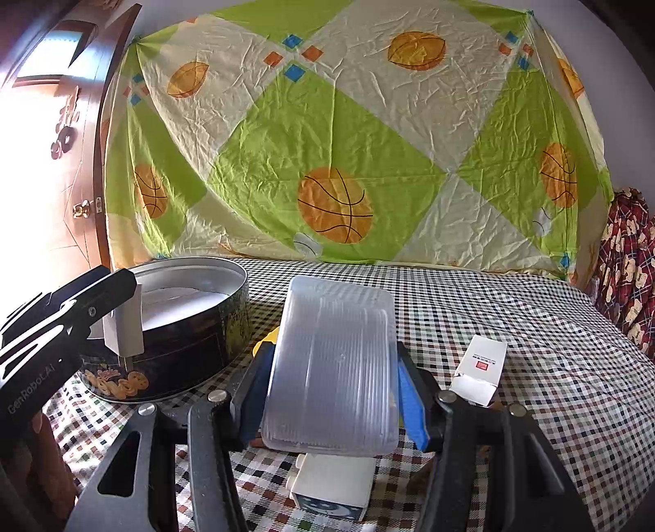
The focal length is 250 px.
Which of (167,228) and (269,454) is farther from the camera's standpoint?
(167,228)

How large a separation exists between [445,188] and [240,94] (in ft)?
1.60

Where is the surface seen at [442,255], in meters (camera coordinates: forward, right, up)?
(0.496, 0.238, 0.057)

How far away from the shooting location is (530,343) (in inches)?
9.21

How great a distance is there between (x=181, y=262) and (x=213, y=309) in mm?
229

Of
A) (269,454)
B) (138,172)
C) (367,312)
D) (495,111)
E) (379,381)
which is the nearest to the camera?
(379,381)

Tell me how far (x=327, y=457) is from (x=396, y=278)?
0.39 metres

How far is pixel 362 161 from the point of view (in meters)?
0.45

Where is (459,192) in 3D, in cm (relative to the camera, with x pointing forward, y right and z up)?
(43.8, 25.9, 18.0)

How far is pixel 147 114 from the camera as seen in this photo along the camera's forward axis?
1.481 feet

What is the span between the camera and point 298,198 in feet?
1.62

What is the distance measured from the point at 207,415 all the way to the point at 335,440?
4.4cm

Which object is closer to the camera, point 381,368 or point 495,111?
point 381,368

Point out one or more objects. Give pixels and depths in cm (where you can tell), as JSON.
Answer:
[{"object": "small white carton", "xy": [481, 368], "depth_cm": 17.7}, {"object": "clear plastic box", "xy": [334, 364]}, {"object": "white cube", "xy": [334, 481], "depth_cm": 9.5}, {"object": "checkered cloth", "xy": [532, 327], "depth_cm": 27.1}]

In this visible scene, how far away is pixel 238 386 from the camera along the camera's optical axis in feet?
0.24

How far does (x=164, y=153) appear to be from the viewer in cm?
49.2

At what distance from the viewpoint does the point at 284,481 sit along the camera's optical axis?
11.5 cm

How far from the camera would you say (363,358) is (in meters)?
0.10
